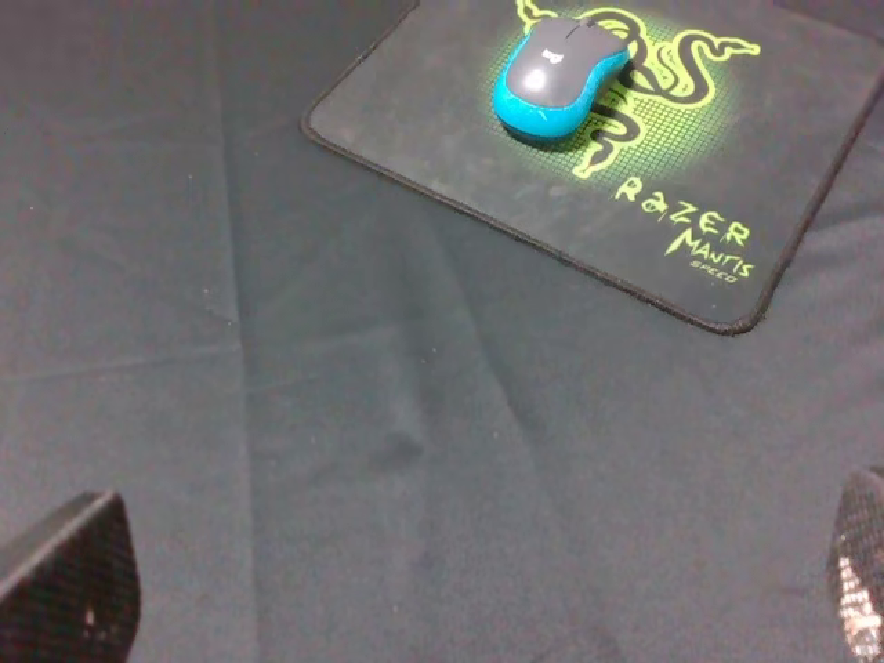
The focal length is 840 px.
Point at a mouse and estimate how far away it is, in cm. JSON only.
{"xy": [560, 78], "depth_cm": 44.4}
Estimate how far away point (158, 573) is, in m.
0.097
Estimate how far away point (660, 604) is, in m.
0.333
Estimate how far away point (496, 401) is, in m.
0.380
